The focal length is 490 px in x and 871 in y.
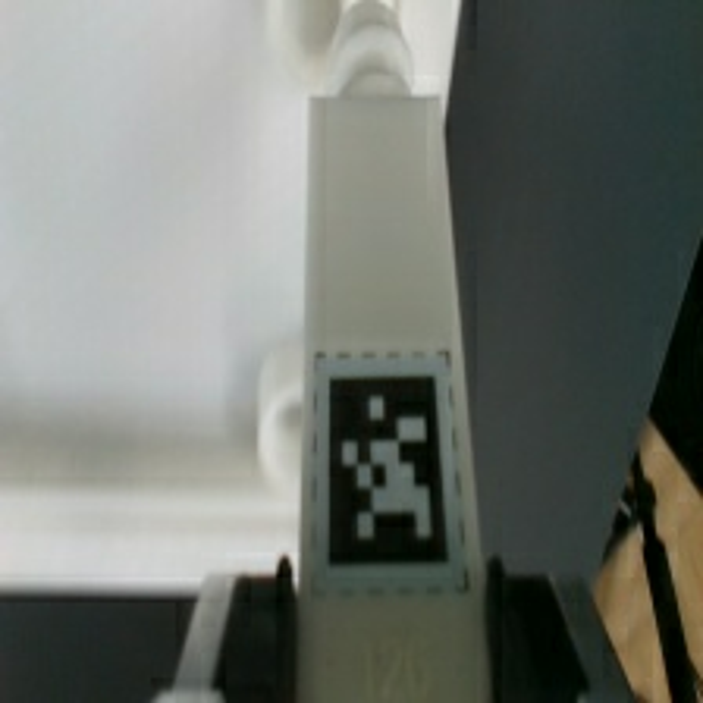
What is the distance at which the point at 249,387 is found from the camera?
0.752 feet

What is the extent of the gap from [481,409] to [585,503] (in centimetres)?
8.4

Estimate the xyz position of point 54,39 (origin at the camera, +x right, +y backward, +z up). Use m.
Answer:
(-0.109, -0.179, 0.062)

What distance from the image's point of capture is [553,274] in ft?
0.800

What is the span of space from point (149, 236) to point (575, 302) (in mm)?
202

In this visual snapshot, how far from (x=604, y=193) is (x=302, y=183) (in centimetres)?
14.2

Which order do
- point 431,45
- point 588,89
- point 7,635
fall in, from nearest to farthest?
point 431,45
point 588,89
point 7,635

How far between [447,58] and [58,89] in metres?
0.143

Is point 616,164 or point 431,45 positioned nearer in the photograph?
point 431,45

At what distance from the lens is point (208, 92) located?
7.59 inches

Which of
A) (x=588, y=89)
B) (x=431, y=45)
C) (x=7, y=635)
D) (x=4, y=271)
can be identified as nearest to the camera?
(x=431, y=45)

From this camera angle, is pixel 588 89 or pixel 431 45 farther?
pixel 588 89

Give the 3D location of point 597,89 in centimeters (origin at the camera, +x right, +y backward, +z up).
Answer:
(10.6, -21.9, 6.4)

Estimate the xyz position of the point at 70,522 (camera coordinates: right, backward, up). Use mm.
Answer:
(-117, -203, -41)

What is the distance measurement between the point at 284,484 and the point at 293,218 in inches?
2.55

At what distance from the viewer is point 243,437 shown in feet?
0.766

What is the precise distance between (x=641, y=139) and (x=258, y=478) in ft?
0.642

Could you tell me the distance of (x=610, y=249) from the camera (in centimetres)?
24.5

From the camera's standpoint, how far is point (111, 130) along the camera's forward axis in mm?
191

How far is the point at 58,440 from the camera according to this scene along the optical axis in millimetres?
212

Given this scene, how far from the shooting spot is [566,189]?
231 millimetres

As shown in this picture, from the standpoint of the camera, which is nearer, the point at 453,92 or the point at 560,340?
the point at 453,92

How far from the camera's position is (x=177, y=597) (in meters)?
0.261
